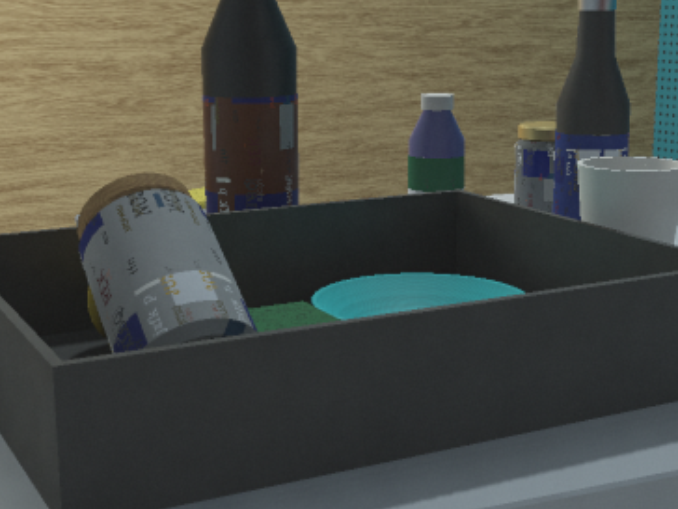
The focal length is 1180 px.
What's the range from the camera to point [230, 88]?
roughly 90.4 centimetres
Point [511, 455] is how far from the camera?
roughly 59.8 centimetres
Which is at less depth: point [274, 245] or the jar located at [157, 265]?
the jar located at [157, 265]
